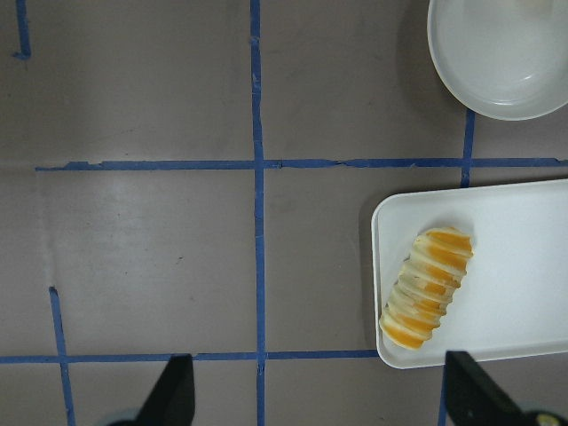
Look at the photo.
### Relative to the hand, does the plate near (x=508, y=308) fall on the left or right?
With the gripper as reference, the plate near (x=508, y=308) sits to the right.

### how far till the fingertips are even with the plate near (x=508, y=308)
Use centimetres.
In the pointing direction, the distance still to close between the jaws and the plate near (x=508, y=308) is 34.5 cm.

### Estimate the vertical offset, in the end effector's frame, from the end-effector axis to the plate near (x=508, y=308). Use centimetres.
The up/down offset of the plate near (x=508, y=308) from the tool axis, in the end effector's frame, is 10.0 cm down.

